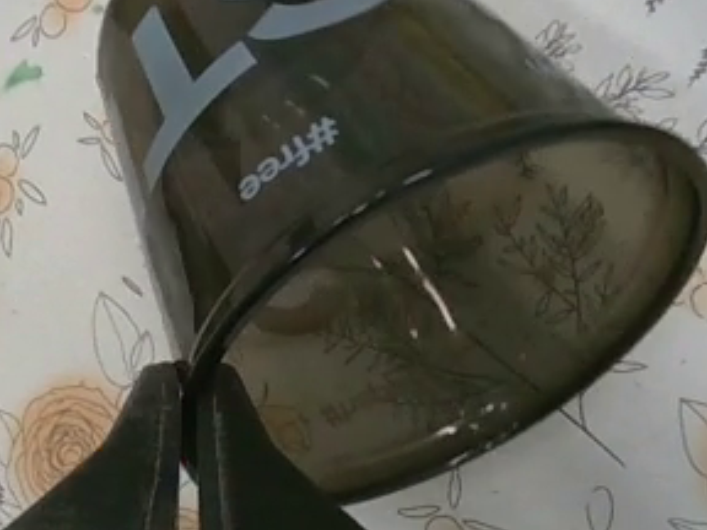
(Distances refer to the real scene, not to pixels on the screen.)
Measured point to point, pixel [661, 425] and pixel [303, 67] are 12.1 centimetres apart.
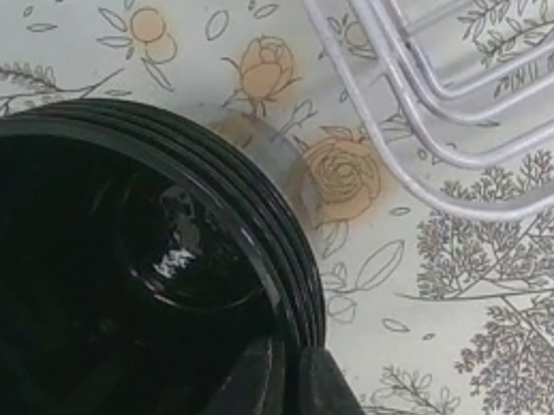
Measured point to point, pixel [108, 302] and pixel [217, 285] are 3.0 centimetres apart.
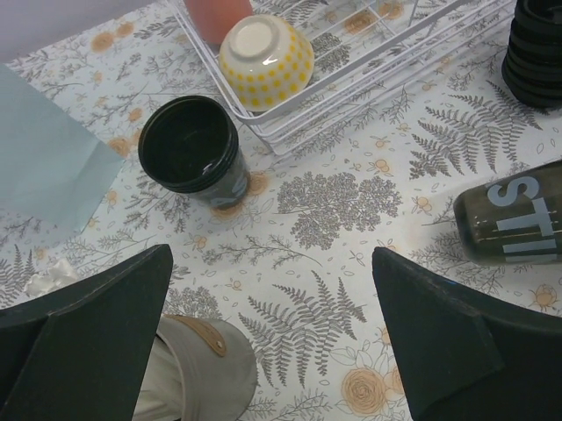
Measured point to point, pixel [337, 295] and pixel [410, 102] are 23.2 centimetres apart.
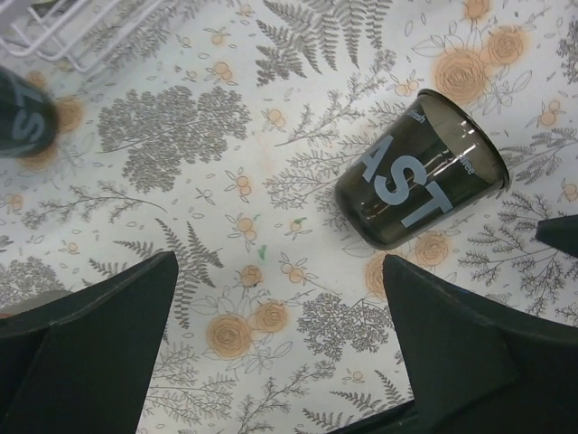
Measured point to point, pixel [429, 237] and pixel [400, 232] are 7.4 centimetres apart.
